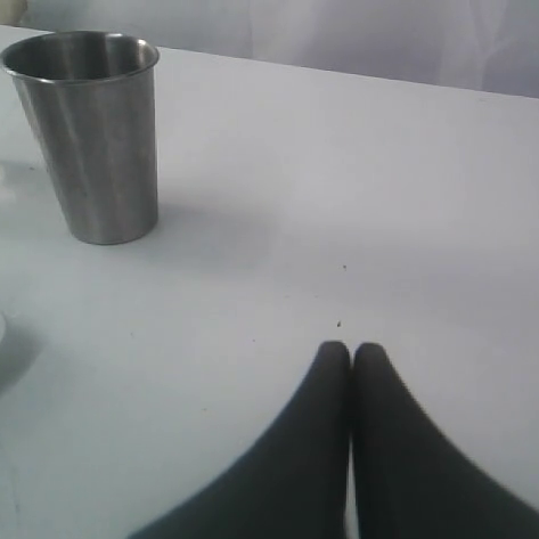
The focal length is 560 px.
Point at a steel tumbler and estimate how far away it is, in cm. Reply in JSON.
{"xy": [90, 136], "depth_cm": 33.8}
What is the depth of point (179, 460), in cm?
27.2
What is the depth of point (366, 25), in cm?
73.1
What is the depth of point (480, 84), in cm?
75.7
